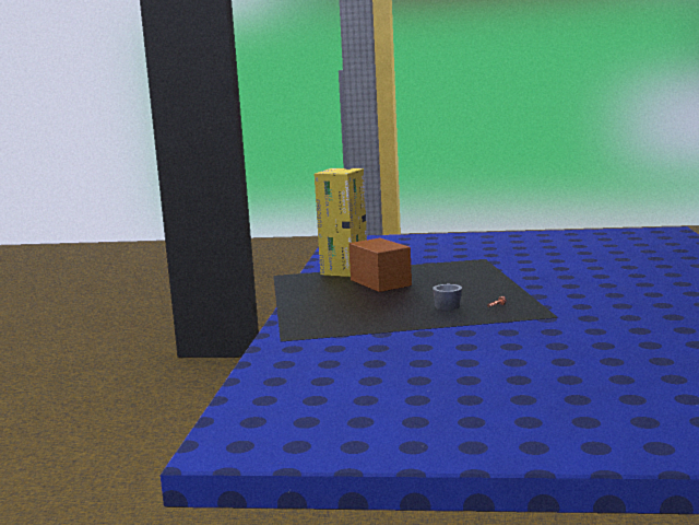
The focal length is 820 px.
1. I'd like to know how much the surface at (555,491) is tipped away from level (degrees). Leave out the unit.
90
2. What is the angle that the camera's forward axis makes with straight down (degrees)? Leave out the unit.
77
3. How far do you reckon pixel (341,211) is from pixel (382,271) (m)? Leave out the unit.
0.119
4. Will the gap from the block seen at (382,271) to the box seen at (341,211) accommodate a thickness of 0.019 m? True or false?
false
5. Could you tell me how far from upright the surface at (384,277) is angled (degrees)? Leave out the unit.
0
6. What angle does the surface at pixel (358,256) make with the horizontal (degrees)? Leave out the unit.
90
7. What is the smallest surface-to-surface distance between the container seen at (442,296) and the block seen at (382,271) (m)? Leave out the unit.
0.088
